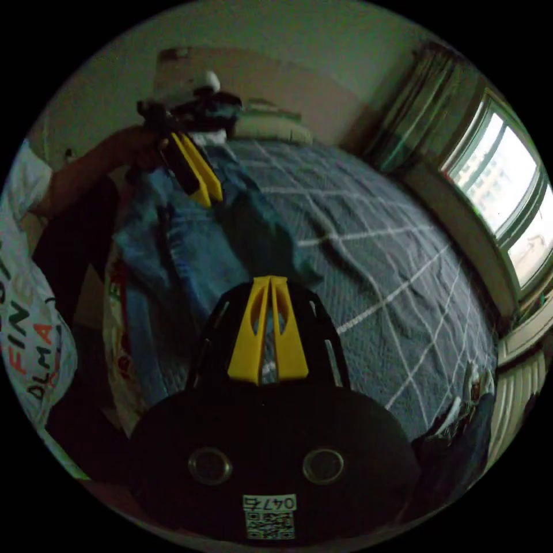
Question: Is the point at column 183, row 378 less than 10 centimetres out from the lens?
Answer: No

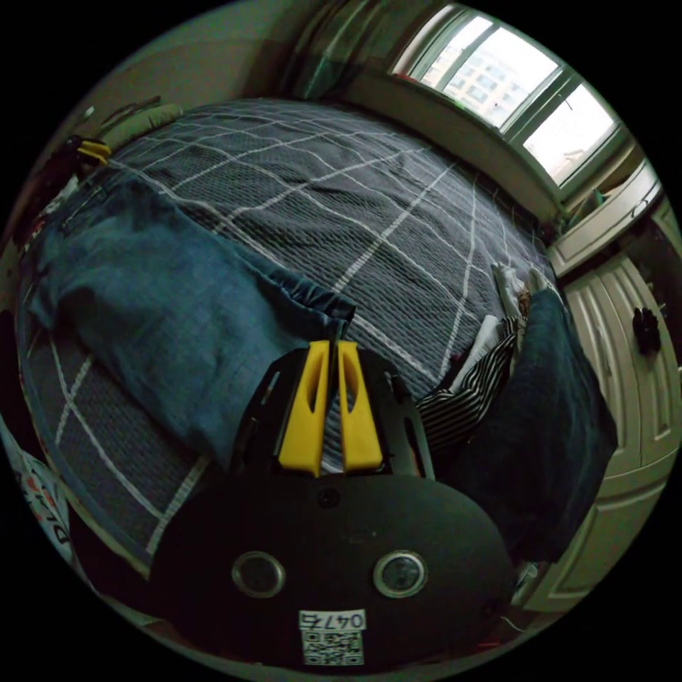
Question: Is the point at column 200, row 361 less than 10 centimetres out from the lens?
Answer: No

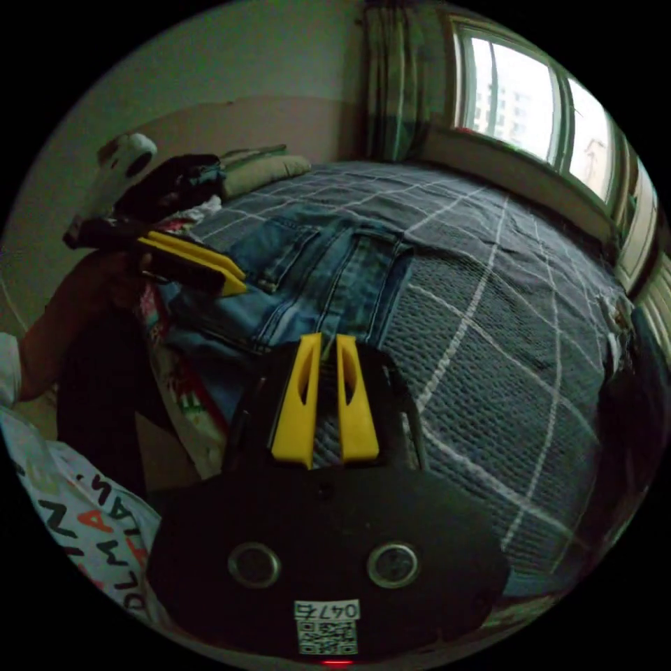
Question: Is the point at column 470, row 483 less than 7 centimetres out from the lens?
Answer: No

